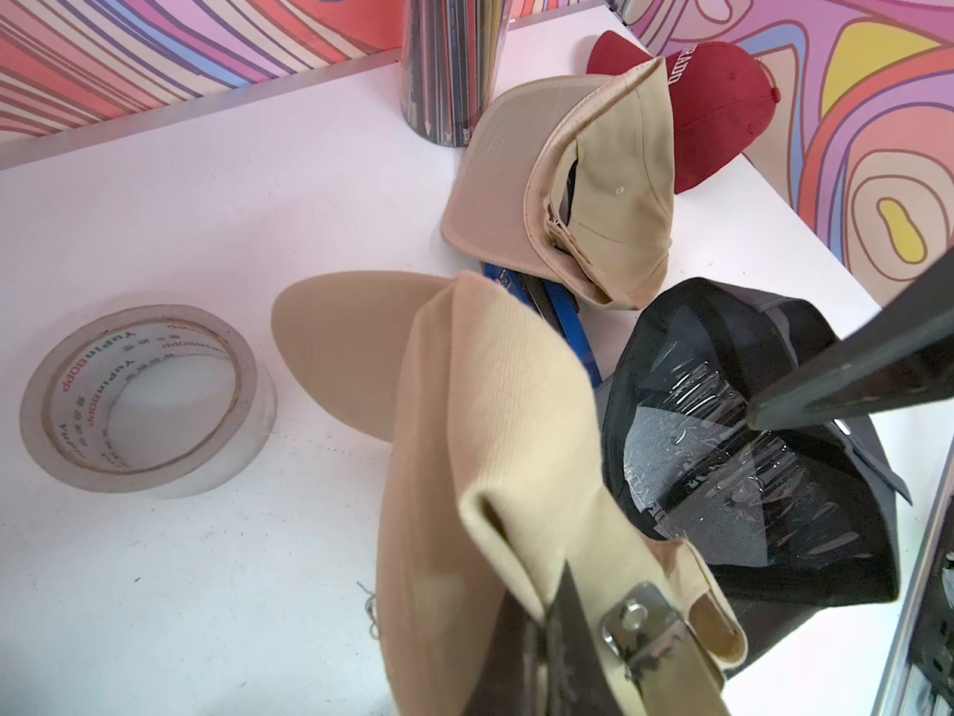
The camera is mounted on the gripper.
Would a hand coming straight in from the right edge of the frame pass the beige cap @ (587,127)'s horizontal position before reaching the tape roll's?
yes
In a horizontally flipped, selfie-style version of this photo, is the tape roll on the left or right?
right
To stretch a string straight from the camera to one object, which needs the longer string, the beige cap @ (587,127) or the tape roll?
the beige cap
Would it be a mistake to say the tape roll is farther from the camera than the beige cap @ (587,127)?
yes
